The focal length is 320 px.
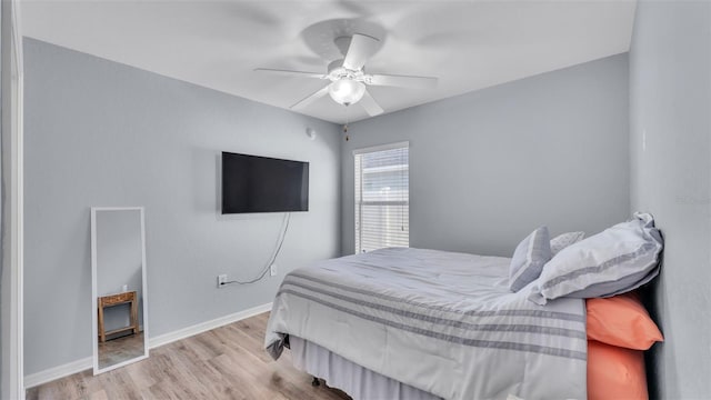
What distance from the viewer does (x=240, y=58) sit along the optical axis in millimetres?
2623

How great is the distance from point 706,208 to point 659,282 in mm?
744

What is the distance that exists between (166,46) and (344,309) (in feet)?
7.68

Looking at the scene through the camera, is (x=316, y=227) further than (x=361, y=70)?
Yes

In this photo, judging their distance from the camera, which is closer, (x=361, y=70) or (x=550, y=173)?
(x=361, y=70)

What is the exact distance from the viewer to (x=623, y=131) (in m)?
2.59

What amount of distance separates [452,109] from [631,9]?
1731 mm

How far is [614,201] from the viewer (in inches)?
104

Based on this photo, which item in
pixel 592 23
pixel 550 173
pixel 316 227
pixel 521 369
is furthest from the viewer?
pixel 316 227

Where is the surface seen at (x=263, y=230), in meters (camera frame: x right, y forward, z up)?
(-1.09, 3.76, -0.36)

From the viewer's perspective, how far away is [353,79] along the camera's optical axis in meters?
2.35

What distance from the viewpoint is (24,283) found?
226 cm

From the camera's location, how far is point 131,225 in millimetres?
2756

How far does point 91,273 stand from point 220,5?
2.29 m

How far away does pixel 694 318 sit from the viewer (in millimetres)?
709

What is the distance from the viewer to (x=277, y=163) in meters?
3.77

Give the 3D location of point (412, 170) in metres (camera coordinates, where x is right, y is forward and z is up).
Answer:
(0.71, 3.95, 0.37)

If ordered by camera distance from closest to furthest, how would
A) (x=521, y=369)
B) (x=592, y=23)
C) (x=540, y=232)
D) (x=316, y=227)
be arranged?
(x=521, y=369) → (x=540, y=232) → (x=592, y=23) → (x=316, y=227)

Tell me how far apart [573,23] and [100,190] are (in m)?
3.78

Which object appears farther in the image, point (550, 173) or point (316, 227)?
point (316, 227)

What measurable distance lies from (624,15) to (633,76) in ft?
1.35

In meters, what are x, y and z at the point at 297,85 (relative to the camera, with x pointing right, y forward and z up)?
(-0.59, 3.21, 1.16)

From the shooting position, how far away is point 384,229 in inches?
170
